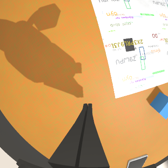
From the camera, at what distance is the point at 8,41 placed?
0.434ft

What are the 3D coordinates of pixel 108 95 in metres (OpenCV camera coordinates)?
(0.040, 0.019, 0.146)

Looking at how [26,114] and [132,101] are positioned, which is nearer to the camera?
[132,101]

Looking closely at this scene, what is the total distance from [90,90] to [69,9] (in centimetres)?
13.6

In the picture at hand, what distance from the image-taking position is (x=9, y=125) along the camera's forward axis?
1401 mm

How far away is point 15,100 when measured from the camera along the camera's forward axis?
0.165 meters

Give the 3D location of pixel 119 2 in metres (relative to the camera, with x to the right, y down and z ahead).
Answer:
(0.050, -0.135, 0.103)

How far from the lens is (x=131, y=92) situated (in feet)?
0.465

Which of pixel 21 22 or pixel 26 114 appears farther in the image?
pixel 26 114

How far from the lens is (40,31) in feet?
0.414

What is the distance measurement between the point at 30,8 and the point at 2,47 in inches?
3.87

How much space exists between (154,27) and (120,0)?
2.93 inches

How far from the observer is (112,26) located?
0.117 meters

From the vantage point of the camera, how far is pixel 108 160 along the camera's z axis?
0.203m

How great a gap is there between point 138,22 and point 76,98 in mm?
164

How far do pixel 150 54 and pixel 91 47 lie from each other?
0.100 m

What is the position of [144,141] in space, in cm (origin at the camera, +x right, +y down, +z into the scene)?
(15.6, 15.4, 17.5)

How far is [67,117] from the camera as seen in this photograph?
0.538 feet

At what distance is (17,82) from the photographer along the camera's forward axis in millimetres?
154

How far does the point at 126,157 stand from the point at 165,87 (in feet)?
0.768
